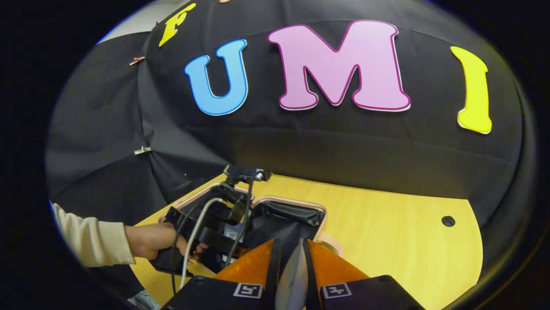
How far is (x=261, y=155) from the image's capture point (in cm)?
65.8

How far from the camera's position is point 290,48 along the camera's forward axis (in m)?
0.38

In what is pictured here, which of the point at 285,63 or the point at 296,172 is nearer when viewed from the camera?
the point at 285,63

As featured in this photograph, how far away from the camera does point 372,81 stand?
329 millimetres

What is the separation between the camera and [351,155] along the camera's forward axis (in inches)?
18.58

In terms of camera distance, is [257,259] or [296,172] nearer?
[257,259]

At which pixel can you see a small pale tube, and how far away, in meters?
(291, 283), 0.069 meters

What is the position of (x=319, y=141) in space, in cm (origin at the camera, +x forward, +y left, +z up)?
(50.0, -13.5, 4.8)

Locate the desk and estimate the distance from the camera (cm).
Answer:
[396,236], 30.1 cm

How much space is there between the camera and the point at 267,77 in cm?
45.3

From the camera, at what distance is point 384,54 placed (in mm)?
276

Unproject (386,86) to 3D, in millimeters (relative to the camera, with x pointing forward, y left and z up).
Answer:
(317, -269, 201)

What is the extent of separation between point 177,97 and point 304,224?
2.648 feet

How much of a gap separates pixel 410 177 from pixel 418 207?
120 millimetres

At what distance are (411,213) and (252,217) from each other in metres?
0.50

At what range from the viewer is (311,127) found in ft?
1.59

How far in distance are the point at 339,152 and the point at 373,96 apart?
219 millimetres

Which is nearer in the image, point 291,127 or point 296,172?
point 291,127

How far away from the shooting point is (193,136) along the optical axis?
0.78m
